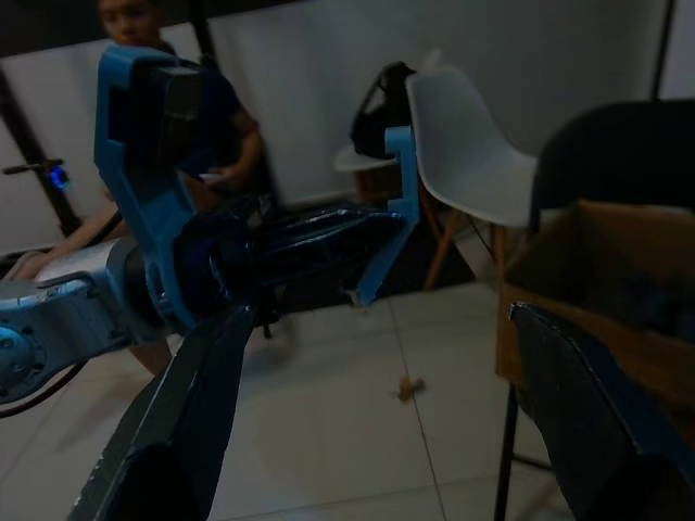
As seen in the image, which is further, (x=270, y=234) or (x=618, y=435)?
(x=270, y=234)

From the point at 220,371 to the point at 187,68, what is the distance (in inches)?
6.00

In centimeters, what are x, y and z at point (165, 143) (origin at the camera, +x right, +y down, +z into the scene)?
(-7.6, -4.6, 18.7)

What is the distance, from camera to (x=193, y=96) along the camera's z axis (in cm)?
19.9

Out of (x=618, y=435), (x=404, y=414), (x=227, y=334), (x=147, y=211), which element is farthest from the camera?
(x=404, y=414)

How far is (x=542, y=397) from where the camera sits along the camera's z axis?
9.3 centimetres

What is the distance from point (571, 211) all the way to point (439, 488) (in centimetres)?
64.2

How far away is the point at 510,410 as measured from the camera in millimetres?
804

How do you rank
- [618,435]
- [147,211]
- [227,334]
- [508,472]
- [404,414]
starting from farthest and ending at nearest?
[404,414] > [508,472] > [147,211] > [227,334] > [618,435]

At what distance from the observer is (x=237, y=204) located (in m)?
0.215

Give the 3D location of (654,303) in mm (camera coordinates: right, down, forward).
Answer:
(351, 57, 501)

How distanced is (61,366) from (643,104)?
2.962 ft

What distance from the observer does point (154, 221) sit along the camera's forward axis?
0.189m

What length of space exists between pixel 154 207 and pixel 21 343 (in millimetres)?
98

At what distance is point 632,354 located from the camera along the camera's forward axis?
0.508m

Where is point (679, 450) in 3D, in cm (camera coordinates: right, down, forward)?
(4.8, 2.9, 6.4)

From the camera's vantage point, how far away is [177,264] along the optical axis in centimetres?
19.1

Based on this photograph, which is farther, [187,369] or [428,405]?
[428,405]

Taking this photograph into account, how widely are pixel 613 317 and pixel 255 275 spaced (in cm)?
48.6

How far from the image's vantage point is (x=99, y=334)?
0.707 ft

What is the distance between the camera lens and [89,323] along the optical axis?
0.697ft

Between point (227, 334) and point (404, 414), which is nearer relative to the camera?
point (227, 334)

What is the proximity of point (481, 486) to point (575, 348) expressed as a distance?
1.017 metres
